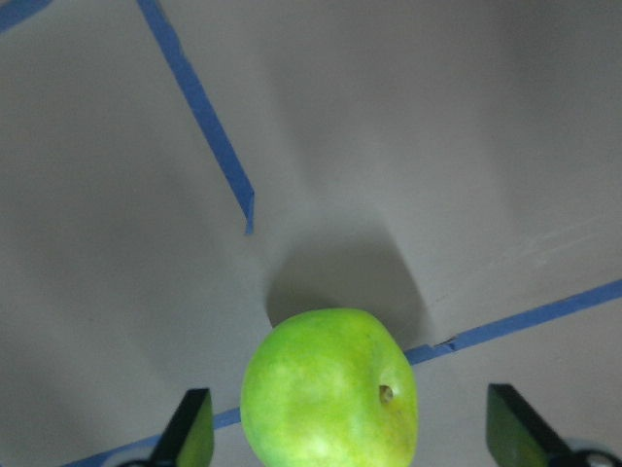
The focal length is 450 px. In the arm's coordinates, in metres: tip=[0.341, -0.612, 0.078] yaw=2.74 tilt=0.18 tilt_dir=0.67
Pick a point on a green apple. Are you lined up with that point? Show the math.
Green apple: at (328, 389)
Where the gripper would land: (347, 338)
Gap right in the picture ≈ -0.007 m
Gap up in the picture ≈ -0.016 m
Picture right, in the arm's axes = (cos(yaw), sin(yaw)) = (cos(2.74), sin(2.74)) = (-0.920, 0.391)
Picture up, in the arm's axes = (-sin(yaw), cos(yaw)) = (-0.391, -0.920)
Move = gap right × picture right + gap up × picture up = -0.007 × (-0.920, 0.391) + (-0.016) × (-0.391, -0.920) = (0.013, 0.012) m
Target = tip + move = (0.341, -0.612) + (0.013, 0.012) = (0.354, -0.600) m
Distance to move = √(0.013² + 0.012²) = 0.018 m
Lined up (within 0.02 m)? 0.018 < 0.02, so yes
